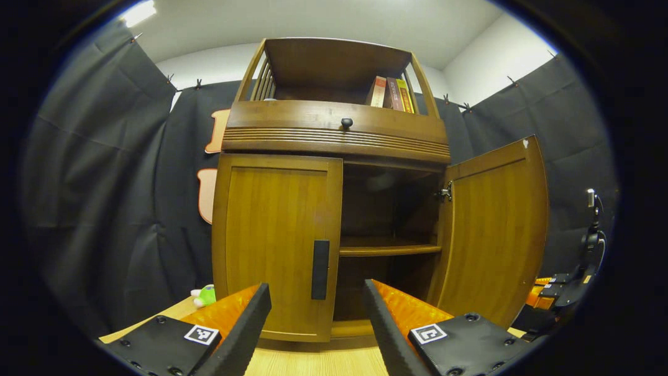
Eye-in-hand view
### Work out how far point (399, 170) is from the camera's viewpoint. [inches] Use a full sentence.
The estimated depth of point (399, 170) from the camera is 18.6in.

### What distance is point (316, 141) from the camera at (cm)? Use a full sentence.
Relative to the camera, point (316, 141) sits at a depth of 41.1cm.

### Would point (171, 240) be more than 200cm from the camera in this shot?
No

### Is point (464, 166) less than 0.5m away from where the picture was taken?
Yes

